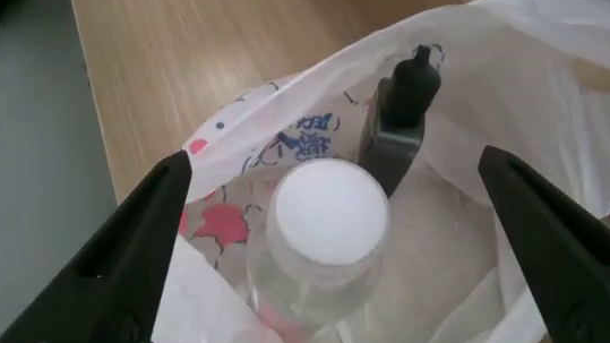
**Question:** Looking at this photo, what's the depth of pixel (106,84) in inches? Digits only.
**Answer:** 14.0

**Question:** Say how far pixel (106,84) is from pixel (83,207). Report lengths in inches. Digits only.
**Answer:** 29.4

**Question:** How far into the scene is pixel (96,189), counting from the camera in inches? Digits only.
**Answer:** 39.1

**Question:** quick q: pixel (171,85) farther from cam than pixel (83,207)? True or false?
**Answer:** False

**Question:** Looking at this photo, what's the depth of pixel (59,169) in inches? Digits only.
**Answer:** 39.8

